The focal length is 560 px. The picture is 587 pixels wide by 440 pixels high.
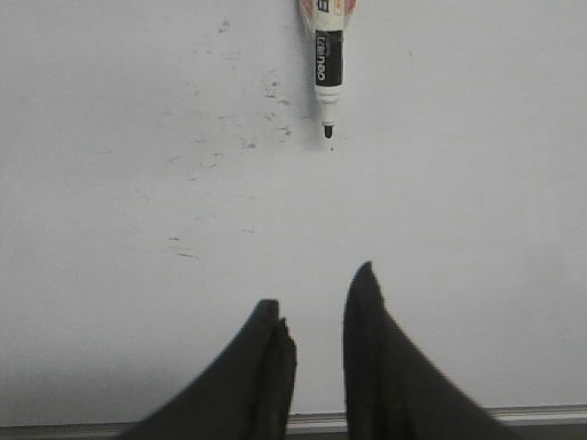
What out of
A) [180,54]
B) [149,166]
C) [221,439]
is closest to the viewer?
[221,439]

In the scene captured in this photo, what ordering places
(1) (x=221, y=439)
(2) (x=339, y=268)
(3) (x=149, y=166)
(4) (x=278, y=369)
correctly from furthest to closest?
1. (2) (x=339, y=268)
2. (3) (x=149, y=166)
3. (4) (x=278, y=369)
4. (1) (x=221, y=439)

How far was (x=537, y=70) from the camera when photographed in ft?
1.00

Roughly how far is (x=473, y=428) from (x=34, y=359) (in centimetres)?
39.7

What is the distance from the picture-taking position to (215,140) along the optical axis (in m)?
0.33

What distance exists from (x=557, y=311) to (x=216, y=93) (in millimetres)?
265

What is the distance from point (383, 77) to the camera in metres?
0.31

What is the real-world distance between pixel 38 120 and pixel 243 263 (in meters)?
0.15

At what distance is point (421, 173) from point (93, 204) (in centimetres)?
20.2

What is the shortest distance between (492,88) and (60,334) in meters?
0.32

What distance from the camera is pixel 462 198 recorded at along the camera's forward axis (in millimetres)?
342

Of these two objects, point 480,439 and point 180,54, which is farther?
point 180,54

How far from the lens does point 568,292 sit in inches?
14.50

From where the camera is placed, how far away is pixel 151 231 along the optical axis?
0.36 metres

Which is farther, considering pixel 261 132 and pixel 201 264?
pixel 201 264

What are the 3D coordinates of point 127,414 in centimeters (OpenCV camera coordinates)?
(-12.3, 14.5, 43.1)

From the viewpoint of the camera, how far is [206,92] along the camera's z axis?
0.32 meters

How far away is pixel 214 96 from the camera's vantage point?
1.045 ft

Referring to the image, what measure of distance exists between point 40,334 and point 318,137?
0.24m

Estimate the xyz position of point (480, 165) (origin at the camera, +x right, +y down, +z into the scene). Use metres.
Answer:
(0.112, -0.033, 0.332)

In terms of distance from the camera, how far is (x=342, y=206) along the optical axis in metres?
0.35

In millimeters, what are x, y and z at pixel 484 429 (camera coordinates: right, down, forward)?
(27, 29, 78)

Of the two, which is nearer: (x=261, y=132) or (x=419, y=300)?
(x=261, y=132)
